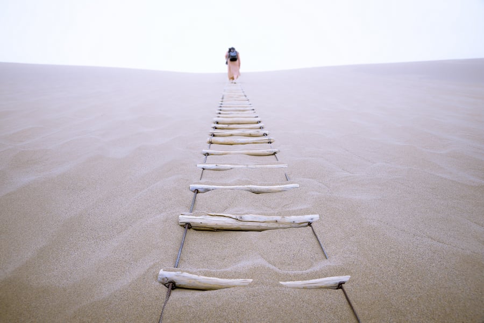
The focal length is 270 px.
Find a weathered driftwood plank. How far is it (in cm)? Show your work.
Position in the image: (243, 222)
Edge pixels: (178, 220), (317, 219)
Size in pixels = √((317 − 178)² + (220 − 219)²) = 139 px
Real size ≈ 74.7 cm
Distance = focal length × real size / size in pixels = 270 × 74.7 / 139 = 145.1 cm
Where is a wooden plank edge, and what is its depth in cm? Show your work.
Position in the image: (198, 281)
Edge pixels: (158, 278), (251, 282)
Size in pixels = √((251 − 158)² + (282 − 278)²) = 93 px
Real size ≈ 39.5 cm
Distance = focal length × real size / size in pixels = 270 × 39.5 / 93 = 114.7 cm
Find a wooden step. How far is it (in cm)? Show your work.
Position in the image: (243, 187)
Edge pixels: (190, 187), (297, 187)
Size in pixels = 297 − 190 = 107 px
Real size ≈ 70.5 cm
Distance = focal length × real size / size in pixels = 270 × 70.5 / 107 = 177.9 cm
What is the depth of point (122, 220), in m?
1.50
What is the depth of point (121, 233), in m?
1.41
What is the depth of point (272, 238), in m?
1.41
